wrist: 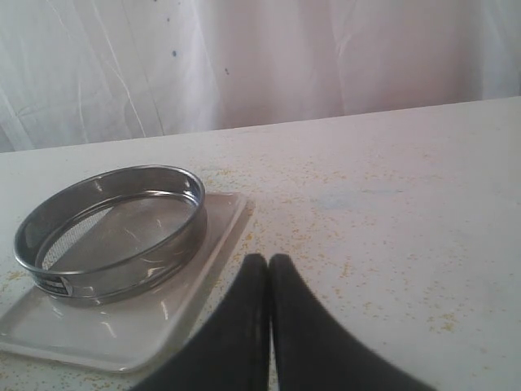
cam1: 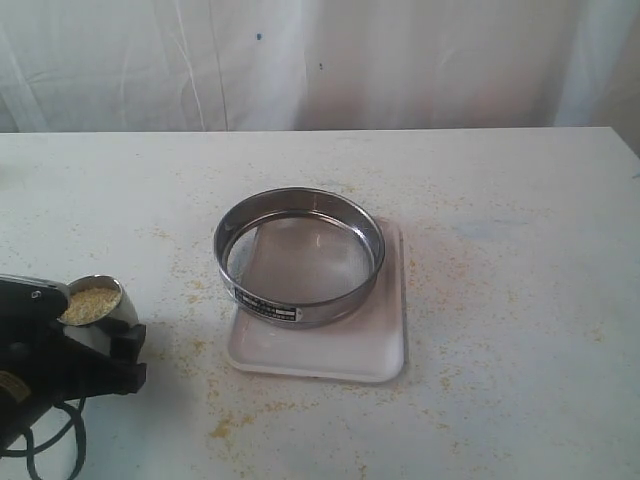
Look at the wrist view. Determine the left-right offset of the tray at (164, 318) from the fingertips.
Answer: Left: 0.085 m
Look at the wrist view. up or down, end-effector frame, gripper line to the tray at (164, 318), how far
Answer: Down: 0.170 m
